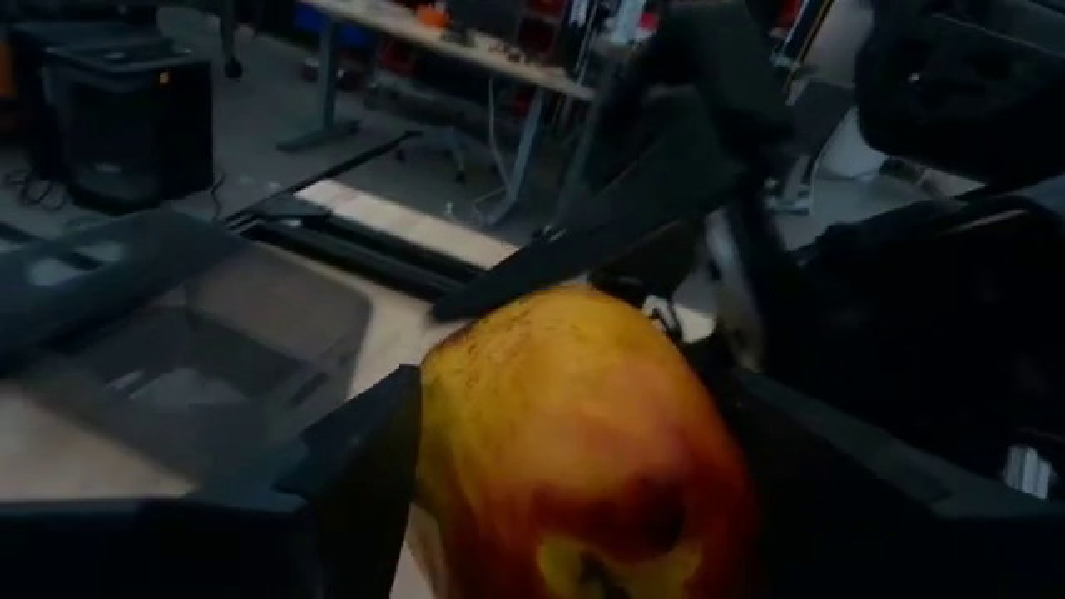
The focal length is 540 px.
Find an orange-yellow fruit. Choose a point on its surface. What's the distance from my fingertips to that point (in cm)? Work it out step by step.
Where the fingertips would meet: at (586, 398), depth: about 11.0 cm
Orange-yellow fruit: at (586, 491), depth: about 8.0 cm
Ahead = object depth - fingertip depth = 8.0 - 11.0 = -3.0 cm
Right of the fingertips: about -0.3 cm
Down from the fingertips: about 0.9 cm
Distance = sqrt(ahead^2 + right^2 + down^2) = sqrt((-3.0)^2 + (-0.3)^2 + 0.9^2) = 3.1 cm
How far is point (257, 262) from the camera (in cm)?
39.3
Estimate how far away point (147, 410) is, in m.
0.29
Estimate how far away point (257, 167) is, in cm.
239.5
